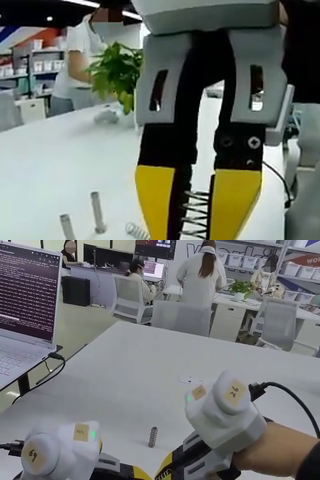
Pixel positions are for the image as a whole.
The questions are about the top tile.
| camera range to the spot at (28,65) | 3.910 meters. |
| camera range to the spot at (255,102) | 0.111 meters. |
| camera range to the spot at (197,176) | 0.481 meters. |
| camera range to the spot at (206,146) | 0.685 meters. |
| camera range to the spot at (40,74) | 4.611 meters. |
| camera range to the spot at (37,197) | 0.406 meters. |
